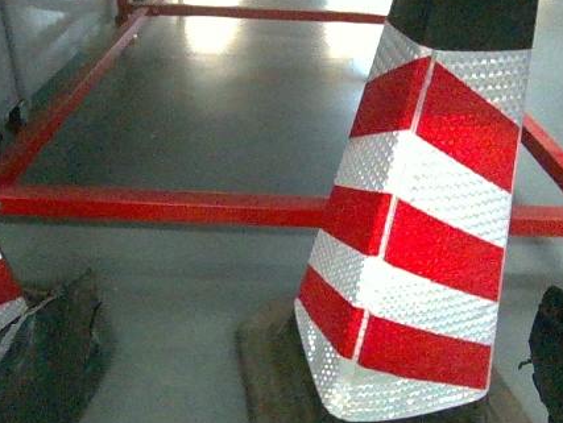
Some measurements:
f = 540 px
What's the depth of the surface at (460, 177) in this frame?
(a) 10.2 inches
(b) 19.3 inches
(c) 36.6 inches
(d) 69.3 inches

(b)

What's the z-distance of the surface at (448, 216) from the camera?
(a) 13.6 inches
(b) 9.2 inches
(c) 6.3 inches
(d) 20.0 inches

(d)

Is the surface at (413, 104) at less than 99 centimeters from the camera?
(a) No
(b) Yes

(b)

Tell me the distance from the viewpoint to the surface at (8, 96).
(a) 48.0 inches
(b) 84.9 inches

(a)

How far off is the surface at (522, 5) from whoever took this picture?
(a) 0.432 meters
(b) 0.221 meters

(a)

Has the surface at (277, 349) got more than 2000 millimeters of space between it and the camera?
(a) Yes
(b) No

(b)

